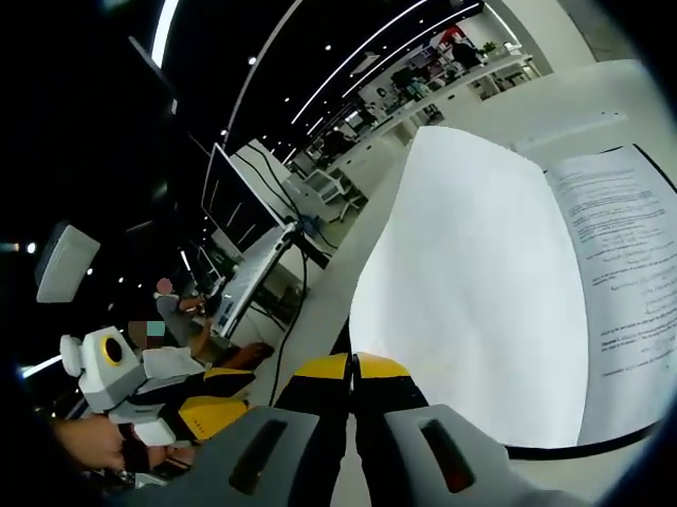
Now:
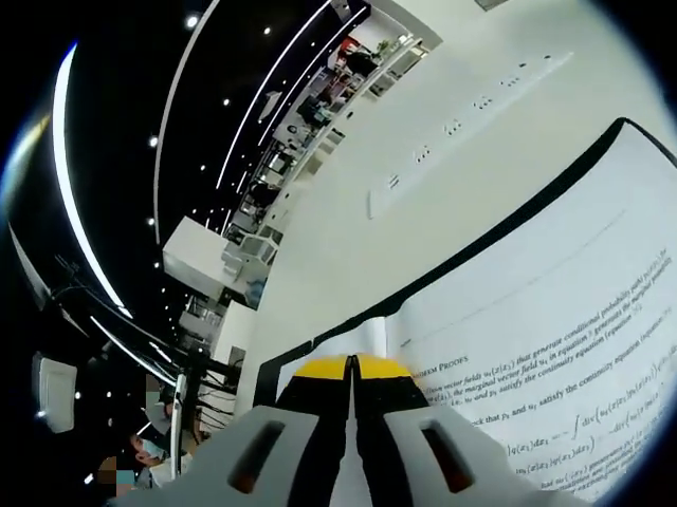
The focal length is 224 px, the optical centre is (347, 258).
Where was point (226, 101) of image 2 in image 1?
[328, 47]
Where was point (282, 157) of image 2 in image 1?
[363, 115]
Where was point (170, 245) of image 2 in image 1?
[234, 159]
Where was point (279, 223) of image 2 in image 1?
[353, 170]
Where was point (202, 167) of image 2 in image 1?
[286, 99]
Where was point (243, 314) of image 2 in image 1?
hidden
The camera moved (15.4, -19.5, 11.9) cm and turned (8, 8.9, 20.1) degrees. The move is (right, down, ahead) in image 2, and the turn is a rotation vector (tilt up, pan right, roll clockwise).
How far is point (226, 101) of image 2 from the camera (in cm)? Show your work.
Match in image 1: (328, 47)
Lens distortion: too large to triangulate
Estimated depth ≈ 284.3 cm
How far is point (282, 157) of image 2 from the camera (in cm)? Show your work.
Match in image 1: (363, 115)
Lens distortion: too large to triangulate
Estimated depth ≈ 494.7 cm
